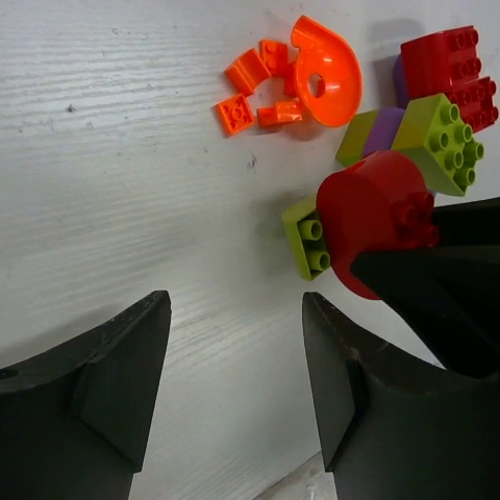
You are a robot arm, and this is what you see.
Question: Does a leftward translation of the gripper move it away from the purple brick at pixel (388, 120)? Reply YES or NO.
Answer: YES

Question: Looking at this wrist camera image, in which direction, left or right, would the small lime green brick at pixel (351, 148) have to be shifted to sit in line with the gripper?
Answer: left

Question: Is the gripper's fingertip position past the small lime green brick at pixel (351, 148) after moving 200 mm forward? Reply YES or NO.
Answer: YES

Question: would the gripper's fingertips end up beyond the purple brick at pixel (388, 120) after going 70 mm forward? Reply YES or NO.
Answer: NO

